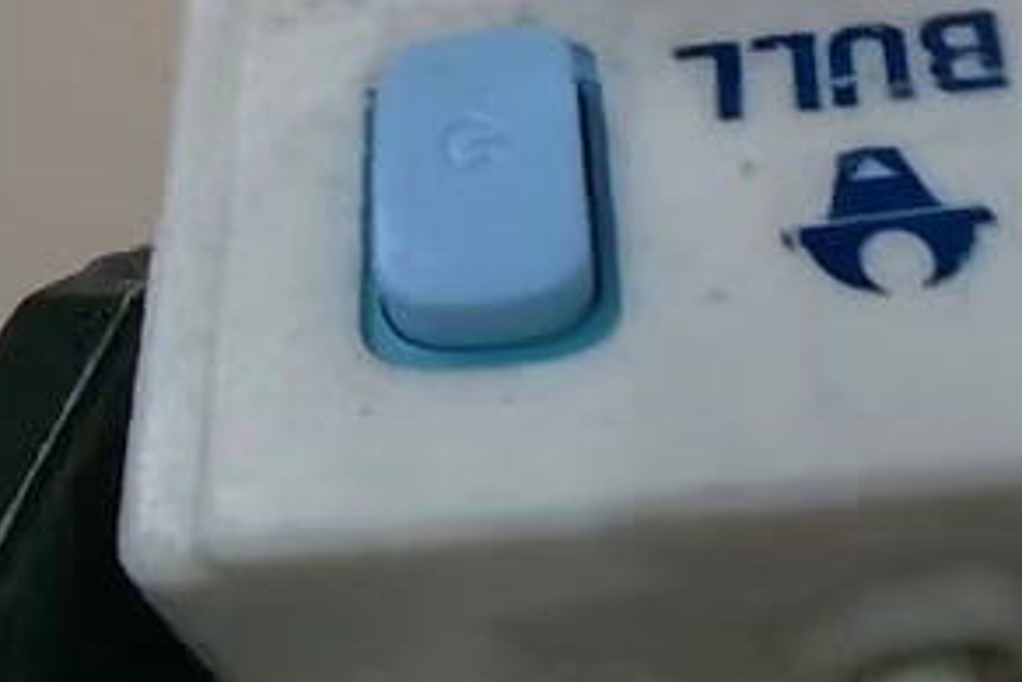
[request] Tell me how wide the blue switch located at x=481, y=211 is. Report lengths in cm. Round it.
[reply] About 1 cm
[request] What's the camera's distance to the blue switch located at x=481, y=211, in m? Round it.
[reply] About 0.07 m
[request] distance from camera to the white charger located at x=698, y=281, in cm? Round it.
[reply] About 7 cm
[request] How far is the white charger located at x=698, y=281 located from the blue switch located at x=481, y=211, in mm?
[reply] About 11 mm
